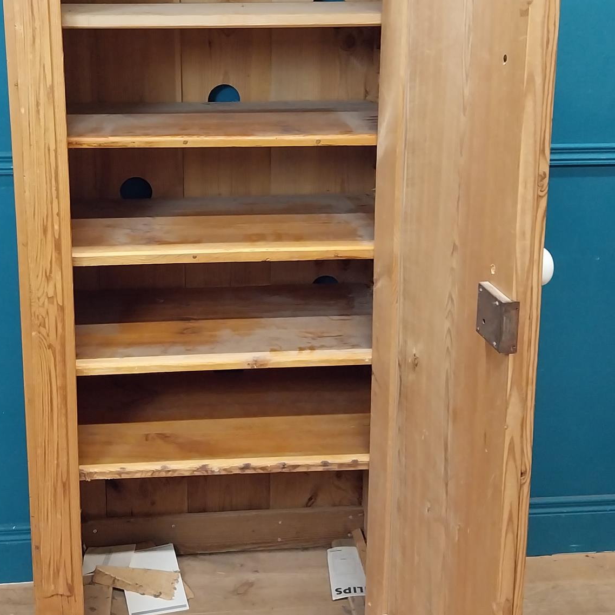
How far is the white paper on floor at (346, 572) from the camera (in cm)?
228.7
